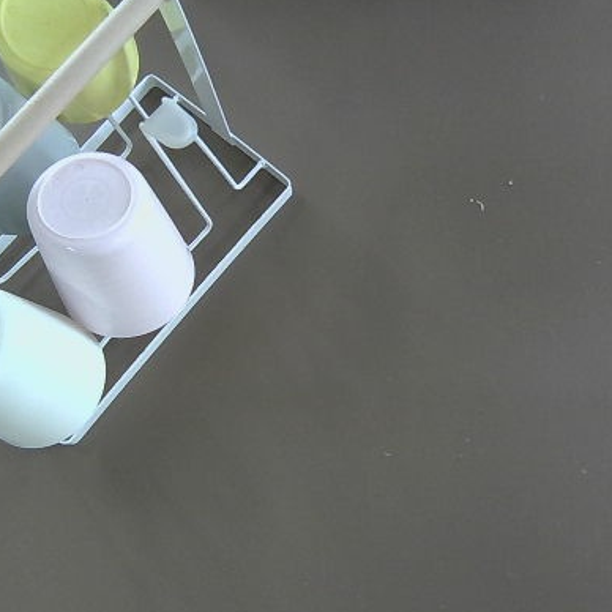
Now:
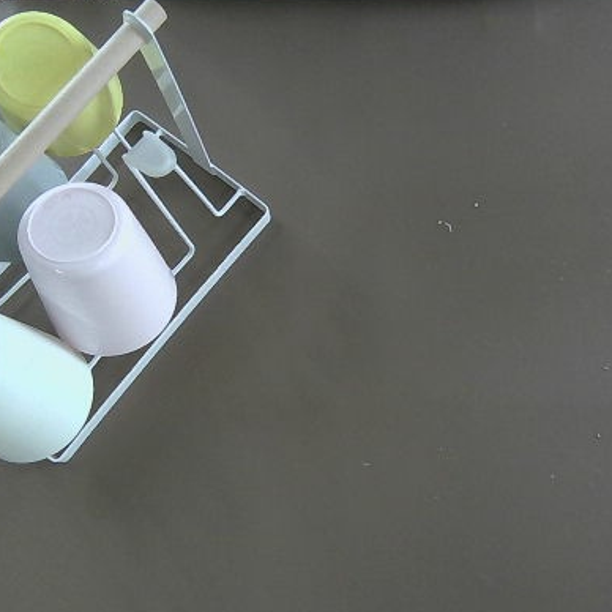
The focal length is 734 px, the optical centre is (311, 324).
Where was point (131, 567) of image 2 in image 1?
[142, 555]
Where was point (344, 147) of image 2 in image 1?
[372, 118]
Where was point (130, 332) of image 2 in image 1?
[143, 312]
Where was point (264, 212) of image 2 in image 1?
[285, 185]
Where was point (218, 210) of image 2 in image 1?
[237, 183]
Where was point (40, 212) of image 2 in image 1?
[51, 183]
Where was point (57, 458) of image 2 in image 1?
[67, 440]
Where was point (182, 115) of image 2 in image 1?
[201, 80]
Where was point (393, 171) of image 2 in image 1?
[423, 144]
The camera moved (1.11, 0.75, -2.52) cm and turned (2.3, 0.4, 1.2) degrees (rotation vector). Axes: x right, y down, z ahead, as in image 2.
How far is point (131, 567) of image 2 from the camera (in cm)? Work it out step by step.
Same point in image 1: (142, 555)
Lens distortion: small
Without the rotation = (142, 555) rotated by (-2.3, -0.4, -1.2) degrees = (139, 592)
Shift in y = 592 - 567 = 25 px
Pixels from centre = 592 - 324 = 268 px
Depth = (focal length * move down - pixels from centre * move ahead) / shift = (734 * 0.75 - 268 * (-2.52)) / 25 = (550.5 - (-675.36)) / 25 = 1225.86 / 25 = 49.0 cm
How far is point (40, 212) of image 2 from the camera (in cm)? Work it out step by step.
Same point in image 1: (51, 183)
Lens distortion: small
Without the rotation = (51, 183) rotated by (-2.3, -0.4, -1.2) degrees = (44, 219)
Shift in y = 219 - 212 = 7 px, too small to triangulate
Estimated depth ≈ 36.3 cm
